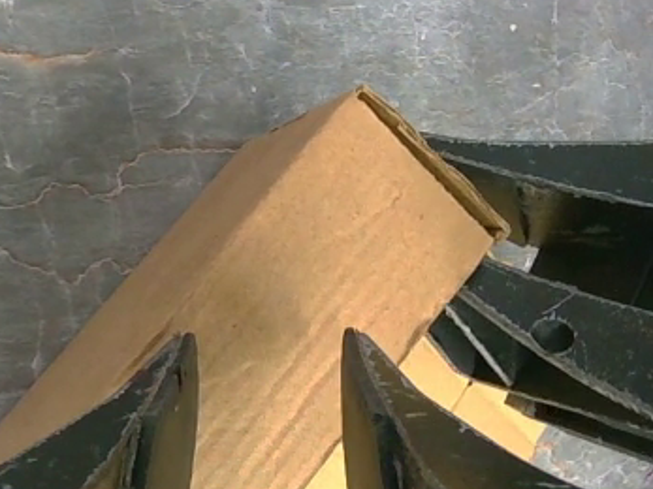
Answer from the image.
30 cm — is the surface at (531, 377) closer than that to the camera? Format: JSON
Answer: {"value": true}
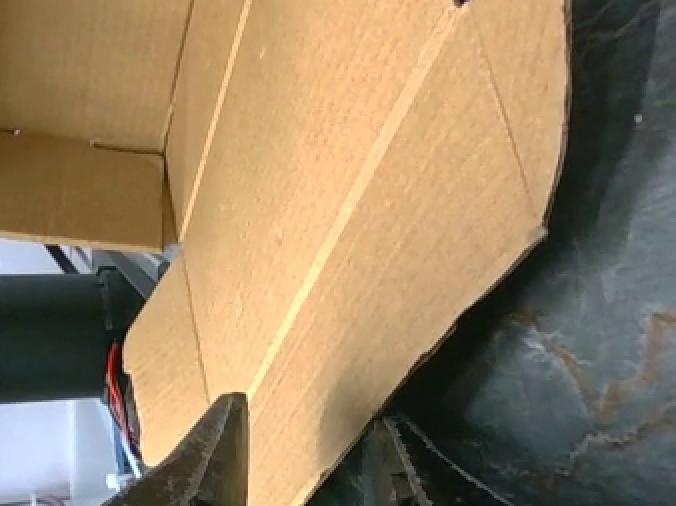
70 cm — is the surface at (95, 185) closer than that to the camera? Format: JSON
Answer: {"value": true}
